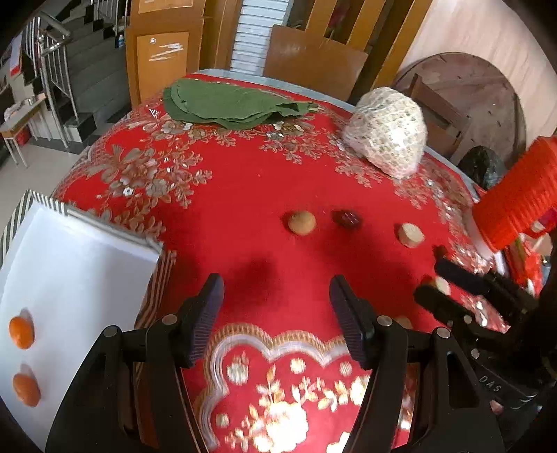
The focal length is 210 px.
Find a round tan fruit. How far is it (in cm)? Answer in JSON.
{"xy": [302, 223], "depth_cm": 19.7}
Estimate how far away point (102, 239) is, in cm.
15.0
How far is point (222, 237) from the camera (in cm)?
19.2
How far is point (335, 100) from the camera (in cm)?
45.1
